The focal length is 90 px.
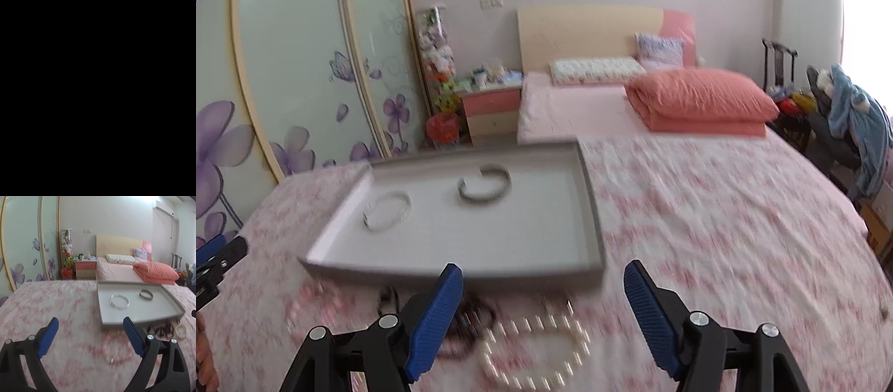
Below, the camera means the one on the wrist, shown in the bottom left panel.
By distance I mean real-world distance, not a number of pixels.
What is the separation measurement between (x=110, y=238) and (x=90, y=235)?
475 mm

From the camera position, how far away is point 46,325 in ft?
0.697

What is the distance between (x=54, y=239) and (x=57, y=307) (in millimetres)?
1895

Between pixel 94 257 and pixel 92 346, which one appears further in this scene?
pixel 94 257

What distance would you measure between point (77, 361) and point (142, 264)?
143.6 centimetres

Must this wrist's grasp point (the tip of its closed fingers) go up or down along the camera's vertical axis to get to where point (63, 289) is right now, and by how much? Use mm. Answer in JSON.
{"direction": "up", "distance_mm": 54}

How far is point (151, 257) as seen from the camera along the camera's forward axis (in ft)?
7.104

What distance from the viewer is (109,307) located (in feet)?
0.940

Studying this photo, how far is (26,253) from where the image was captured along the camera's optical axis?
0.791 metres

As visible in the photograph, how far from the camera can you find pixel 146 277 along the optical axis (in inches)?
45.74

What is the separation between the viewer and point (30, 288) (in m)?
0.359

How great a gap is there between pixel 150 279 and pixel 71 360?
131.8cm

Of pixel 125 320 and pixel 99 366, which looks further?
pixel 99 366

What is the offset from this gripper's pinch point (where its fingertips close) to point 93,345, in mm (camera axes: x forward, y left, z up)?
(51, -2, -78)

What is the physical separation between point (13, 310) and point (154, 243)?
2977mm

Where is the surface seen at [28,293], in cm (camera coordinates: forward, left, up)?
(32.8, 30.8, 0.4)

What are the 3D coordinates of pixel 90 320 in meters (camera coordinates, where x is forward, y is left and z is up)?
(0.242, 0.019, -0.071)

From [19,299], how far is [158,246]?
3064 millimetres

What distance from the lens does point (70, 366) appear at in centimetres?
13.5

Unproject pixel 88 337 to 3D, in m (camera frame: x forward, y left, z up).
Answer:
(0.199, 0.020, -0.101)

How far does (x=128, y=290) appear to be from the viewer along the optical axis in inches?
14.64

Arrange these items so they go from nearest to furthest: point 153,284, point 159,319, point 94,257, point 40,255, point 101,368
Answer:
point 101,368 < point 159,319 < point 153,284 < point 40,255 < point 94,257

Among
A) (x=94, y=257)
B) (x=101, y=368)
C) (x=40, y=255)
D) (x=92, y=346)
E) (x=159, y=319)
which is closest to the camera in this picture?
(x=101, y=368)

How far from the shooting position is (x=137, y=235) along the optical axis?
185.5 cm

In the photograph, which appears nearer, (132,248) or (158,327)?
(158,327)

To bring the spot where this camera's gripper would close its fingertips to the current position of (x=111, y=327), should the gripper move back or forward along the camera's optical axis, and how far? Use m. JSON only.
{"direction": "forward", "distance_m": 0.071}

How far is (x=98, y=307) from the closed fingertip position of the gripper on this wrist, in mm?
142
